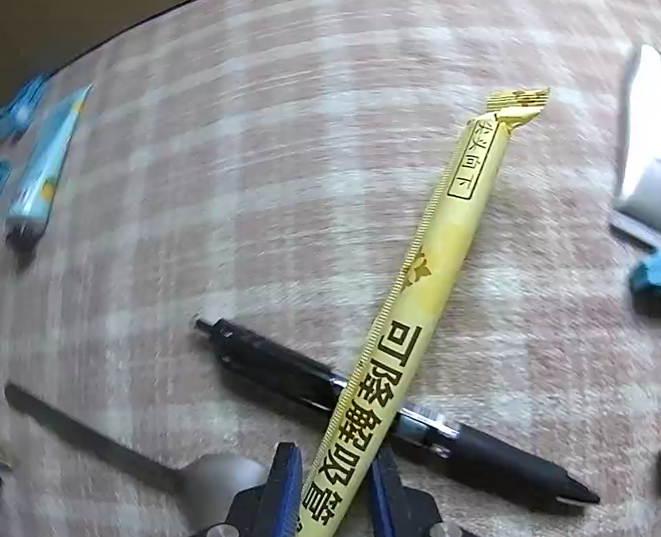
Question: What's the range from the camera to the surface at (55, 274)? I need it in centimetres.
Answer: About 17.9 centimeters.

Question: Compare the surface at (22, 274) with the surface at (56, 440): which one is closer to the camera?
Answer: Pretty sure it's the surface at (56, 440).

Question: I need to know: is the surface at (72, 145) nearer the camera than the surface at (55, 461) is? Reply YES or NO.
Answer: NO.

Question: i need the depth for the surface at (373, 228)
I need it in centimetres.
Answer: Around 14.6 centimeters.

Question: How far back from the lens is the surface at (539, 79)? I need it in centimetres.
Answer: I'd say 15.2 centimeters.

